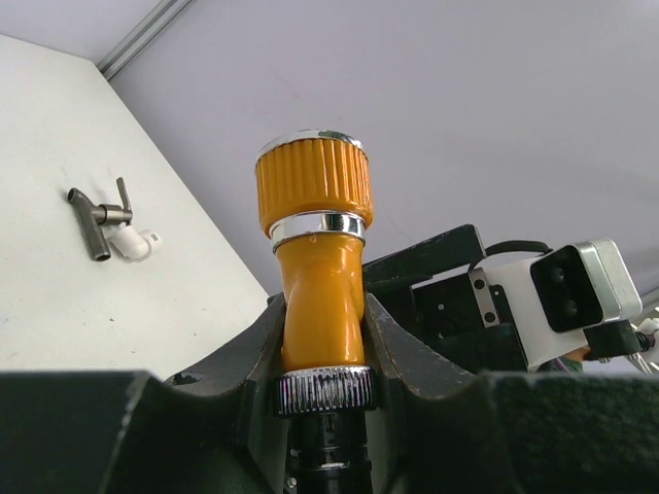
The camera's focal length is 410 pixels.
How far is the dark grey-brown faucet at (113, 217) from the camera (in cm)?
53.6
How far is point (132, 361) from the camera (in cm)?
47.5
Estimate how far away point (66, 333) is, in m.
0.423
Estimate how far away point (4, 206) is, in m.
0.444
